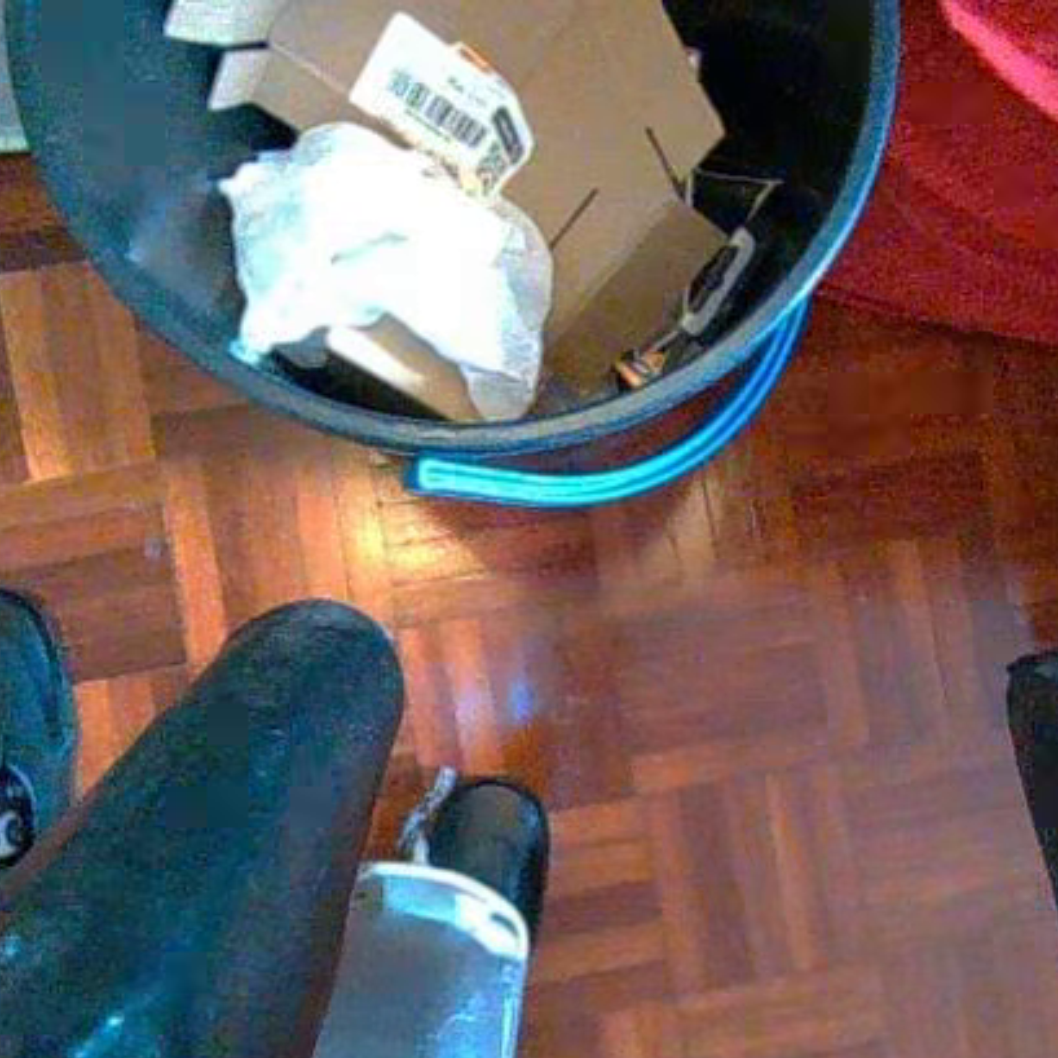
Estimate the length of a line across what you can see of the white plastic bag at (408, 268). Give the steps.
True span ≈ 14.4 cm
Opposite edges: (234, 224), (550, 305)
Span in the image = √((550 − 234)² + (305 − 224)²) = 326 px
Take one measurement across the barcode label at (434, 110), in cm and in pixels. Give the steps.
True span ≈ 4.6 cm
Opposite edges: (392, 82), (482, 142)
Span in the image = √((482 − 392)² + (142 − 82)²) = 108 px
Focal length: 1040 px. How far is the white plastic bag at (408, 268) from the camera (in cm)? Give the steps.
Distance from the camera = focal length × true span ÷ span in the image = 1040 × 14.4 ÷ 326 = 45.9 cm
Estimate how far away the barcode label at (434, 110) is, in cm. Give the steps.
Distance from the camera = focal length × true span ÷ span in the image = 1040 × 4.6 ÷ 108 = 44.3 cm
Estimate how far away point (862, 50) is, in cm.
36.4
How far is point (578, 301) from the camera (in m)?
0.449
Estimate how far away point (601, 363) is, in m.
0.473
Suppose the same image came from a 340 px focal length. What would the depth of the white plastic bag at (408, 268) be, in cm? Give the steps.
Distance from the camera = focal length × true span ÷ span in the image = 340 × 14.4 ÷ 326 = 15.0 cm
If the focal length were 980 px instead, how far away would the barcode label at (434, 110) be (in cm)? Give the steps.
Distance from the camera = focal length × true span ÷ span in the image = 980 × 4.6 ÷ 108 = 41.7 cm
